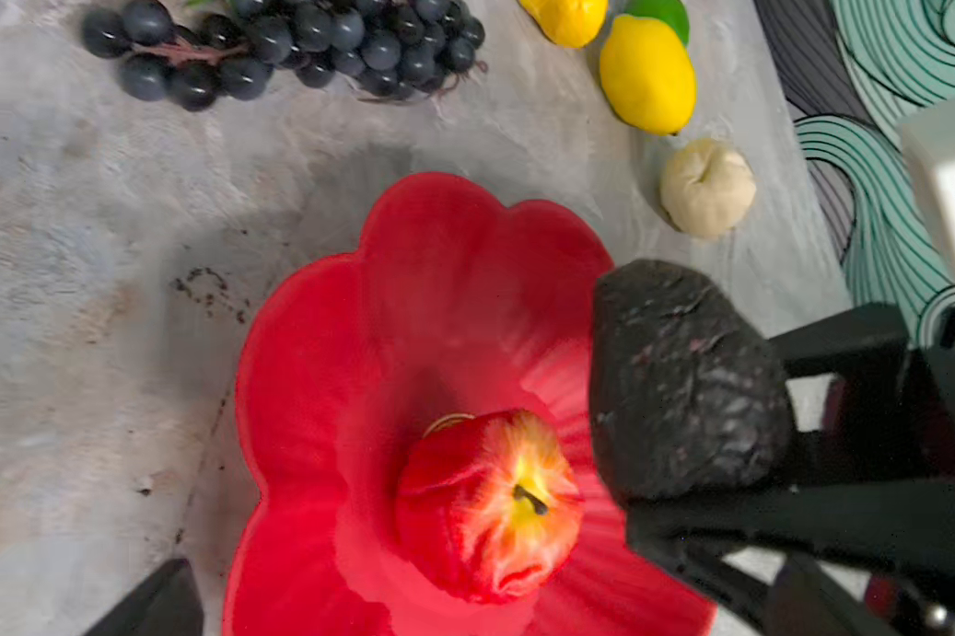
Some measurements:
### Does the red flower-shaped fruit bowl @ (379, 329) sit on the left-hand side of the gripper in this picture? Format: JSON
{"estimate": true}

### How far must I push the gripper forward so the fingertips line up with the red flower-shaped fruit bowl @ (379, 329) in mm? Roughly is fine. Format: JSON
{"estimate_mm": 172}

